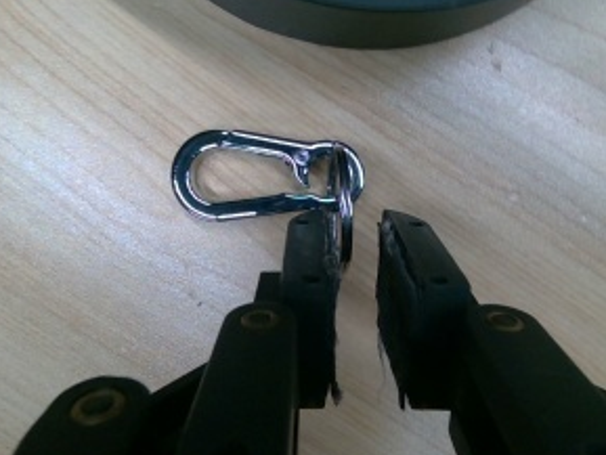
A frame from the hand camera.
[request] Compute the norm of the vector from the point at (189, 103) to the point at (145, 24). Use centimeters.
[reply] 2.2 centimeters
[request] depth from camera for the point at (305, 437)
Use centimeters.
[reply] 12.9 centimeters
[request] Guess how far the small shiny silver carabiner clip at (237, 175) is from the lens. Use centimeters.
[reply] 12.1 centimeters
[request] Compute the norm of the vector from the point at (160, 97) to the pale wooden worktop at (30, 296). Use centimeters.
[reply] 6.5 centimeters
